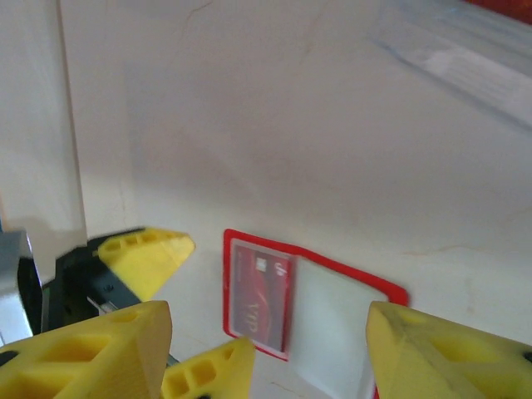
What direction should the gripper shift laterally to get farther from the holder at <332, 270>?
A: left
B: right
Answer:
A: left
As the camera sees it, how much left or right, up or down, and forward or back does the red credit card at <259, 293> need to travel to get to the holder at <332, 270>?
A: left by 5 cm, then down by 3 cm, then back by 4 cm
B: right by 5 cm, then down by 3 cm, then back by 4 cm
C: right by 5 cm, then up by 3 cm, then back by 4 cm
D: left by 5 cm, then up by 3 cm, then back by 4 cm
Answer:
C: right by 5 cm, then up by 3 cm, then back by 4 cm
